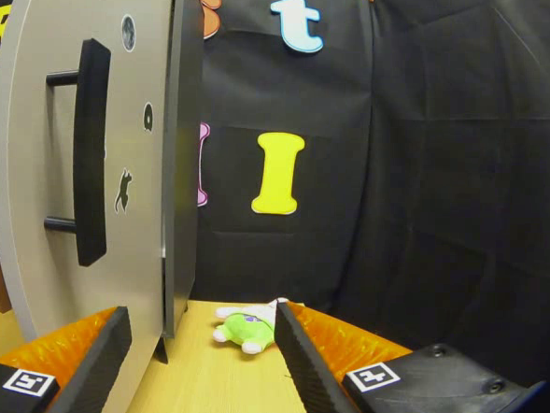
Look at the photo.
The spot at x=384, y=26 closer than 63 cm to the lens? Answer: No
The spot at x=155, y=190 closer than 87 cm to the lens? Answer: Yes
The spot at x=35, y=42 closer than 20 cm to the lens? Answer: Yes
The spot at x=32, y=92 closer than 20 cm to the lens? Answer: Yes
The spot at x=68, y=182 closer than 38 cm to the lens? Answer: Yes
